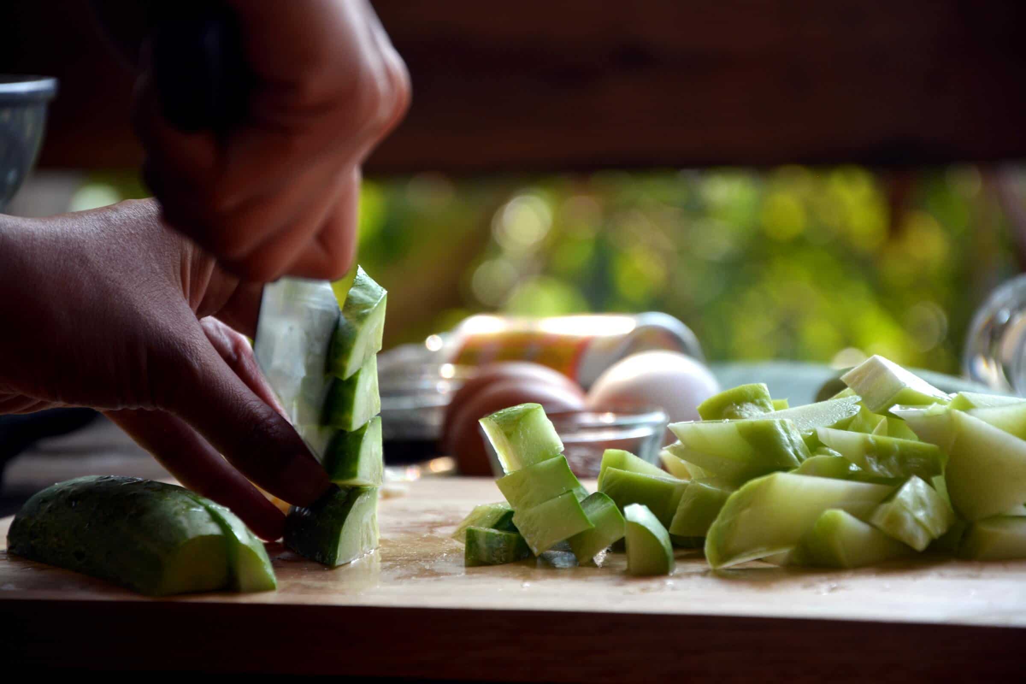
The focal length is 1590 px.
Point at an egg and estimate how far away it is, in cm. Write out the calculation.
Position in the image: (495, 402)
Endpoints: (449, 446), (578, 387)
Size in the image = √((578 - 449)² + (446 - 387)²) = 142 px
Physical size ≈ 6.1 cm
Distance from the camera = focal length · physical size / size in the image = 1590 · 6.1 / 142 = 68.3 cm
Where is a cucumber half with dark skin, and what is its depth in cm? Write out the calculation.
Position in the image: (141, 538)
Endpoints: (18, 515), (268, 560)
Size in the image = √((268 - 18)² + (560 - 515)²) = 254 px
Physical size ≈ 7.4 cm
Distance from the camera = focal length · physical size / size in the image = 1590 · 7.4 / 254 = 46.3 cm
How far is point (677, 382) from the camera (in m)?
0.680
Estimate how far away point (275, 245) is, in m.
0.409
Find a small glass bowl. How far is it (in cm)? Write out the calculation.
Position in the image: (601, 437)
Endpoints: (488, 455), (665, 427)
Size in the image = √((665 - 488)² + (455 - 427)²) = 179 px
Physical size ≈ 7.0 cm
Distance from the camera = focal length · physical size / size in the image = 1590 · 7.0 / 179 = 62.2 cm
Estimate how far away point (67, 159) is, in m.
1.002
